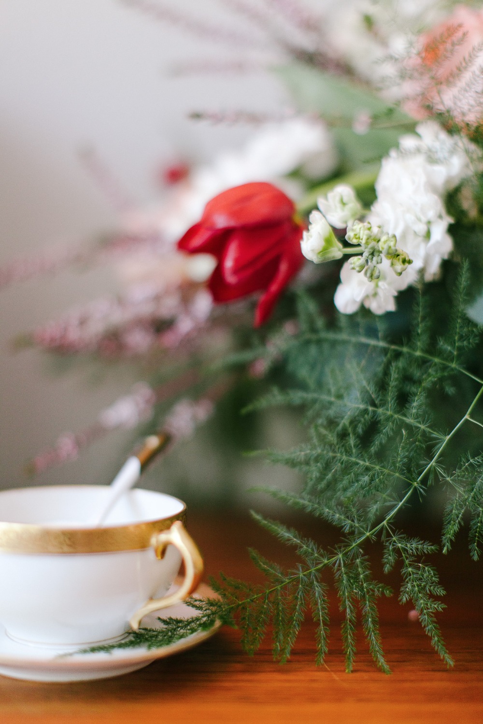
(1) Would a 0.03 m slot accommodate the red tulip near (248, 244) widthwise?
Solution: No
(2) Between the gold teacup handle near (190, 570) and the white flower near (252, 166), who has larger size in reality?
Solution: The white flower
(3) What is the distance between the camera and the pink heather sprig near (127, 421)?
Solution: About 0.521 m
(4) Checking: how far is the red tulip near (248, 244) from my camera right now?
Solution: About 0.417 m
